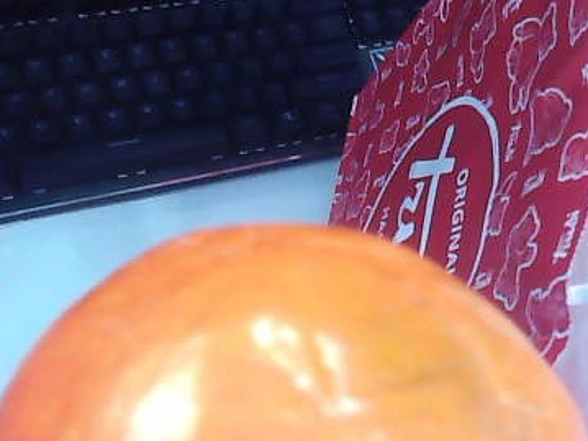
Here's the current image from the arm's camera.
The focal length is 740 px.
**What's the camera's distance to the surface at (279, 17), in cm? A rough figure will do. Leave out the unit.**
49

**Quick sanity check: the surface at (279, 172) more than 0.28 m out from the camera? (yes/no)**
yes

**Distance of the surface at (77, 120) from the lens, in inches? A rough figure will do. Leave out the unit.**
17

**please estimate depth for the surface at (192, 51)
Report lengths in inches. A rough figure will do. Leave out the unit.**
18

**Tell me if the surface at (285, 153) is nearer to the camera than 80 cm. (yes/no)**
yes

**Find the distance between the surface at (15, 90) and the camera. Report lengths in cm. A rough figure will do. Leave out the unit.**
44

